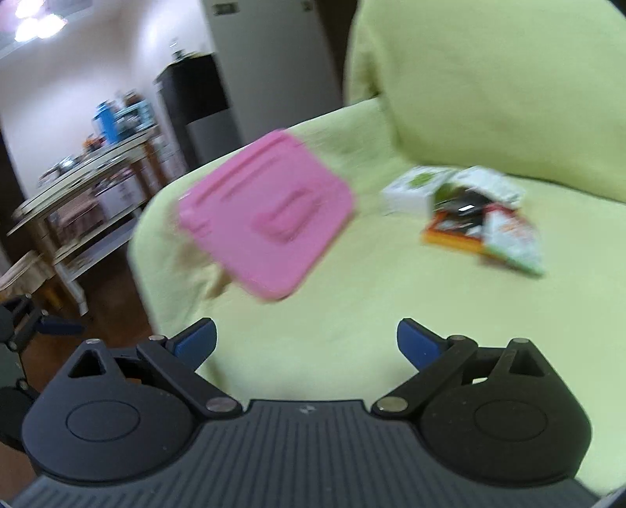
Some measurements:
Out of the cartons at x=412, y=196 and point x=307, y=387, which is closer in? Answer in JSON. Answer: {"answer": "point x=307, y=387"}
Nearer to camera: the pink box at x=270, y=215, or the sofa at x=352, y=332? Answer in JSON. Answer: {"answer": "sofa"}
point x=127, y=49 further than 5100mm from cam
Answer in JSON. Answer: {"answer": false}
Between point x=80, y=160 and point x=551, y=333, which is nearer the lens? Answer in JSON. Answer: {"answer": "point x=551, y=333"}
Which object lies further away from the lens, point x=131, y=100 or point x=125, y=293? Answer in JSON. Answer: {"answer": "point x=131, y=100"}
Distance between the cartons at x=412, y=196 and the pink box at x=270, y=215 please
(in millimeters) Answer in JSON. Answer: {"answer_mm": 198}
How far back from the lens is point x=439, y=119 (millimeters)? Answer in JSON. Answer: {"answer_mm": 498}
